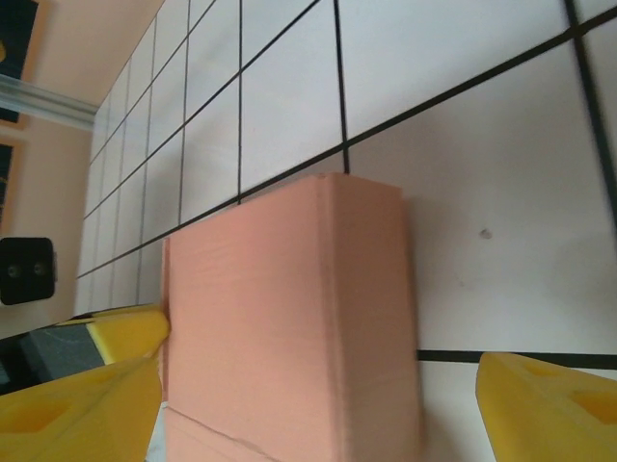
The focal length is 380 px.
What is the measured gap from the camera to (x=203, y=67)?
341 mm

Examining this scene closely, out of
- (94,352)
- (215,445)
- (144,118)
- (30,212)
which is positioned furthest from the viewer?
(30,212)

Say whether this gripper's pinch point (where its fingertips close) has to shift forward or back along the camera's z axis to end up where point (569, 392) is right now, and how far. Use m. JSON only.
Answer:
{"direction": "back", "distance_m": 0.024}

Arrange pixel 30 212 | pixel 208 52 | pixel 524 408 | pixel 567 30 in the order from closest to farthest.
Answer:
pixel 524 408 → pixel 567 30 → pixel 208 52 → pixel 30 212

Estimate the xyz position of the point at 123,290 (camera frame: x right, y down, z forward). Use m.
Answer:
(-0.211, 0.063, 0.434)

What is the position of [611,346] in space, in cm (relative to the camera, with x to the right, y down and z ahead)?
(8.3, 3.1, 10.3)

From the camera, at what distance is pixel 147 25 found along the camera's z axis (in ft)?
1.738

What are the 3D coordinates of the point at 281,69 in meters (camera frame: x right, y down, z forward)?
(-0.017, -0.106, 0.244)

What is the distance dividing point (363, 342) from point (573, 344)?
0.202 feet

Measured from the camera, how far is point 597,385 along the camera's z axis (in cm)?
7.1

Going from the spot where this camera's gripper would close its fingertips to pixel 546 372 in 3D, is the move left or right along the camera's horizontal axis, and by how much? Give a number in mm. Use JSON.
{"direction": "right", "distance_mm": 46}

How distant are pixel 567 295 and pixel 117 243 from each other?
48.5cm

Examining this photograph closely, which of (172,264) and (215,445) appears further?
(172,264)

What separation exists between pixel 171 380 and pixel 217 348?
60 mm

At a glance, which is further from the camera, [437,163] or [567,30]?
[437,163]

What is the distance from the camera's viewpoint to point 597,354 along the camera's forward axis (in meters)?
0.106

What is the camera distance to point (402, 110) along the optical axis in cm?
16.8

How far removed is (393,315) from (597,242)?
67mm

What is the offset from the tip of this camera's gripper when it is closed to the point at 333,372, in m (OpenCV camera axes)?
(0.006, 0.010, 0.030)

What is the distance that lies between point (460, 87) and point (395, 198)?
0.050 m

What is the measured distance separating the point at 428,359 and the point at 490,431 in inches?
2.20

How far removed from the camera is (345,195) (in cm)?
13.3

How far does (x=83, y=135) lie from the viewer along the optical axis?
743mm

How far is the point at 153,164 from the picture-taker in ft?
1.349

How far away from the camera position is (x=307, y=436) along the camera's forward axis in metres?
0.129

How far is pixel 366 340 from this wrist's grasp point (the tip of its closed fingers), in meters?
0.041

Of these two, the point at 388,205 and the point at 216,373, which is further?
the point at 216,373
